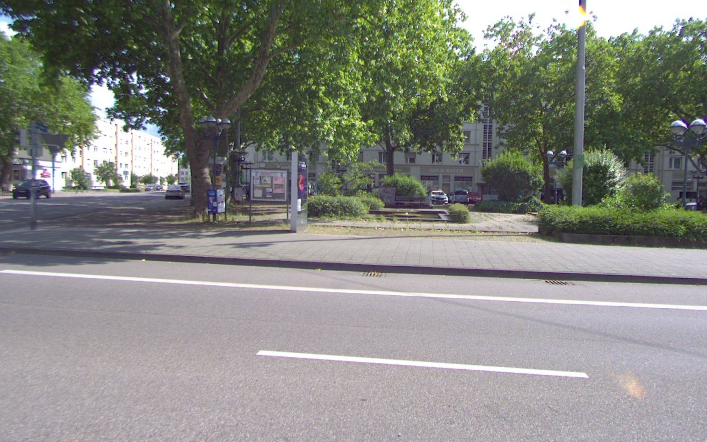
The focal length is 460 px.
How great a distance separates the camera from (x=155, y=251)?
413 inches

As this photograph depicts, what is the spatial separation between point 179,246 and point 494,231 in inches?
411

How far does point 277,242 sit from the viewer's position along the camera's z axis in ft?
39.7

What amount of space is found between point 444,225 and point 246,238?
793 cm

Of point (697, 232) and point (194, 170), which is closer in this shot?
point (697, 232)

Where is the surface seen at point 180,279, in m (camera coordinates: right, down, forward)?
(-2.96, 0.96, 8.06)

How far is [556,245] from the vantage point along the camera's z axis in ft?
39.9

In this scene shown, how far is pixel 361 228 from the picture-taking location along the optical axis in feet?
52.8

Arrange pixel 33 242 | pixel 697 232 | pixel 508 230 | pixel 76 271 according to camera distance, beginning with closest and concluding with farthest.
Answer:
pixel 76 271
pixel 33 242
pixel 697 232
pixel 508 230

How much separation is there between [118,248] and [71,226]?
6.30m

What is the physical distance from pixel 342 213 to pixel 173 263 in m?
10.9

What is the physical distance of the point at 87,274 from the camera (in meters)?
8.24

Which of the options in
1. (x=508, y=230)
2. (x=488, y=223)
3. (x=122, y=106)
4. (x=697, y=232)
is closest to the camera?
(x=697, y=232)

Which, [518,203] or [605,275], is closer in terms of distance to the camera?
[605,275]

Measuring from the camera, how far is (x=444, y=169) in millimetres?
65566

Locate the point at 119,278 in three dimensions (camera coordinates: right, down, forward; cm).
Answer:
(-400, 93, 808)

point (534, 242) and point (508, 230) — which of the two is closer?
point (534, 242)

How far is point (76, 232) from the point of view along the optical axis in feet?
45.2

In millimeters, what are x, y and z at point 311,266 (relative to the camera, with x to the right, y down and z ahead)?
(-858, 912, 9682)

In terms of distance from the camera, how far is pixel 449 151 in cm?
5431

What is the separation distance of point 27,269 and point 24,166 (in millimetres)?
60901

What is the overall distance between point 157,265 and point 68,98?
167ft

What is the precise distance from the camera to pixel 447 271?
367 inches
